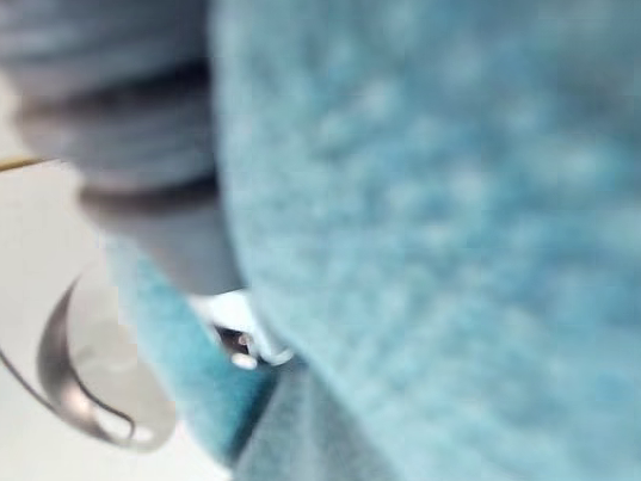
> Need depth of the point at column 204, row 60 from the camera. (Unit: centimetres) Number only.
6.0
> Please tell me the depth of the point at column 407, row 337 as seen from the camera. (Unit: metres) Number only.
0.052
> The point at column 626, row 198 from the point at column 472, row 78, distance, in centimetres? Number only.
1.9
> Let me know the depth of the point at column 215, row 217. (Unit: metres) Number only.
0.074
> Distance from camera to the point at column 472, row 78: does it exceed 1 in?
Yes
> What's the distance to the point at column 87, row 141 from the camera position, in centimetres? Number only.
6.4
